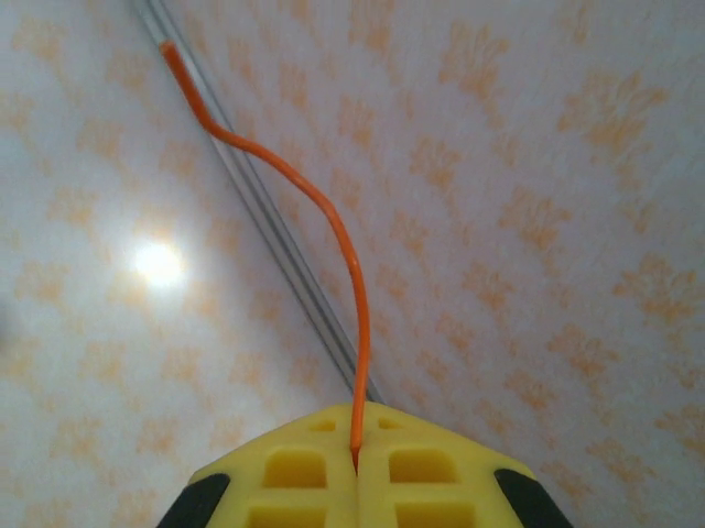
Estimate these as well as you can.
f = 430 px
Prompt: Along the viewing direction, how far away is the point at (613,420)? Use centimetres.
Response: approx. 36.0 cm

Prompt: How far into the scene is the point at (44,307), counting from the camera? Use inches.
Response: approx. 19.7 in

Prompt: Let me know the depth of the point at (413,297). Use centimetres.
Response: approx. 48.7 cm

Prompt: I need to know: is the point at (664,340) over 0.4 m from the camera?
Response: no

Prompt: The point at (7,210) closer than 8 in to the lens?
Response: no

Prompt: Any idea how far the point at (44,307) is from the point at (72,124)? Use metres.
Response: approx. 0.222 m

